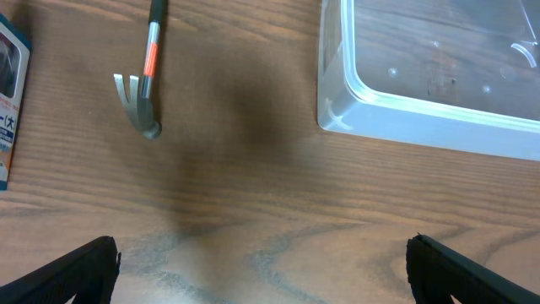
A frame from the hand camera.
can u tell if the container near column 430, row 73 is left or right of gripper Right.
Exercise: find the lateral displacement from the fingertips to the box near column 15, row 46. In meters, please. Left by 0.212 meters.
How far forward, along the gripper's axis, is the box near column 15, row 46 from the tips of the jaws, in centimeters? About 16.9 centimeters.
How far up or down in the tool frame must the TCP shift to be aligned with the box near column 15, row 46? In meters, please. Up by 0.052 meters.
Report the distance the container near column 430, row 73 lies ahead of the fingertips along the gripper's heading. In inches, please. About 9.8 inches.
